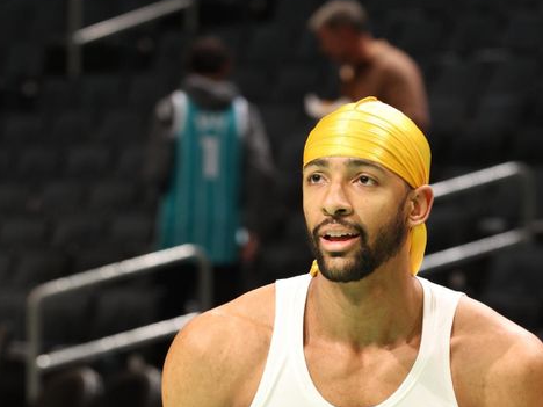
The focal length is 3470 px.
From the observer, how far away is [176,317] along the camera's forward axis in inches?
590

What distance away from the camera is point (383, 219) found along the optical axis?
478 cm

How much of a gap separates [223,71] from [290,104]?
6812 millimetres

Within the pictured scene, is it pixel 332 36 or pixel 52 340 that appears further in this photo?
pixel 52 340

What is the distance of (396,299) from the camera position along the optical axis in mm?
4960

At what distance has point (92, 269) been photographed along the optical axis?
1751 centimetres

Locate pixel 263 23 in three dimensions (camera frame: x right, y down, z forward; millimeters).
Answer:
(-51, -1216, 23477)

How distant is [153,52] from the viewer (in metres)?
24.0

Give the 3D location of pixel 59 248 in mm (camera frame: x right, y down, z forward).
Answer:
(-1127, 241, 18486)

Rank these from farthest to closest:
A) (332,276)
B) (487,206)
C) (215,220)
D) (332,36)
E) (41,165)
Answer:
(41,165), (487,206), (215,220), (332,36), (332,276)

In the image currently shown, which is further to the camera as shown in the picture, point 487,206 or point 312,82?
point 312,82

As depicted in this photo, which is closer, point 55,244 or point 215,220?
point 215,220

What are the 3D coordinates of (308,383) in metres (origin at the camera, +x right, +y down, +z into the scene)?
(0.05, 0.25, 4.84)

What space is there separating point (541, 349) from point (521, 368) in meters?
0.07

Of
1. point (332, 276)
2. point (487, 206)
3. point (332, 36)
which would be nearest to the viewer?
point (332, 276)

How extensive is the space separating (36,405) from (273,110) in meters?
6.26

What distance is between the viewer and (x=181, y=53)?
76.5ft

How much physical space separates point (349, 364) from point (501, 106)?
14411 millimetres

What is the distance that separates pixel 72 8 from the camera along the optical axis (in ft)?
78.2

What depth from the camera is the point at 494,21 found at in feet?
70.5

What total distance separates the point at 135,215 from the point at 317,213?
14.2m

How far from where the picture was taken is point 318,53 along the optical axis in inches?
867

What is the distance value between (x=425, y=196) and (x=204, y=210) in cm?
951
